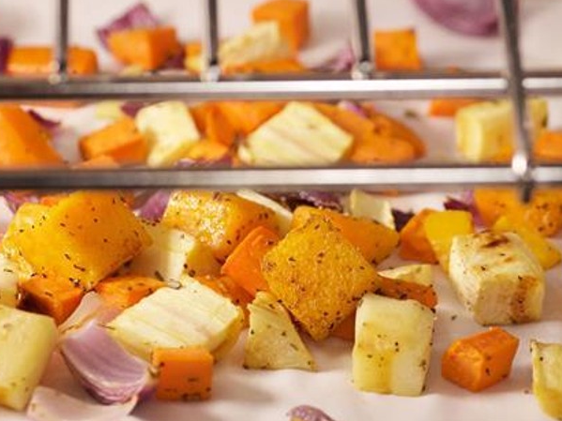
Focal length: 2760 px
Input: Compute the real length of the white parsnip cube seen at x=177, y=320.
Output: 0.038 m
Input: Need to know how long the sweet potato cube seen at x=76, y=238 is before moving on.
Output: 0.042 m
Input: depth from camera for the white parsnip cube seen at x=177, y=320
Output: 0.779 m
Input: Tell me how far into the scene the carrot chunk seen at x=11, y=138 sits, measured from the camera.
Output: 0.843 m
